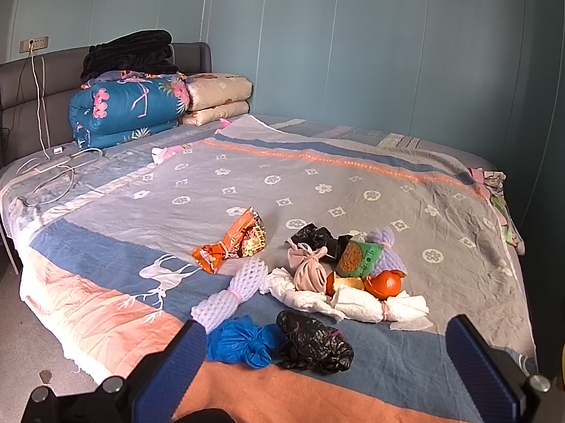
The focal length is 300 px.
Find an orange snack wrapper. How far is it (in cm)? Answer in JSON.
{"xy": [246, 237], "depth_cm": 51.6}
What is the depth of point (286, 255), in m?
0.539
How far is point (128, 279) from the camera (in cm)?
40.2
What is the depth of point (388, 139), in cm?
161.4
